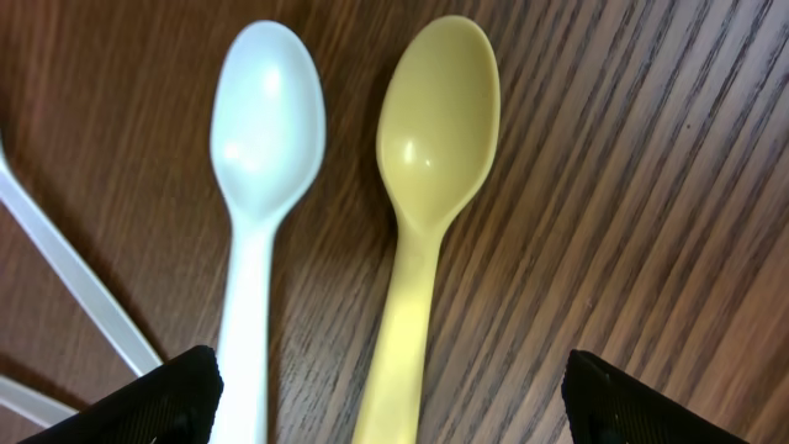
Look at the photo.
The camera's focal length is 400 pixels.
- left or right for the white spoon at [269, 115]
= left
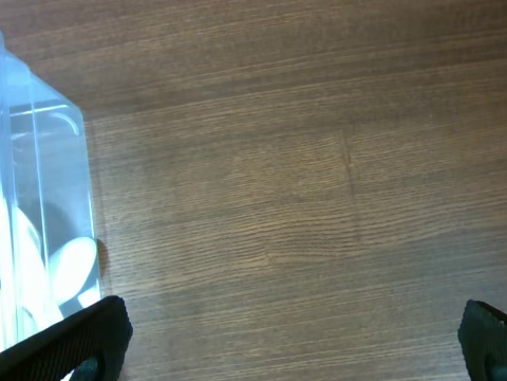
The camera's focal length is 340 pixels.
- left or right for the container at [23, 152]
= left
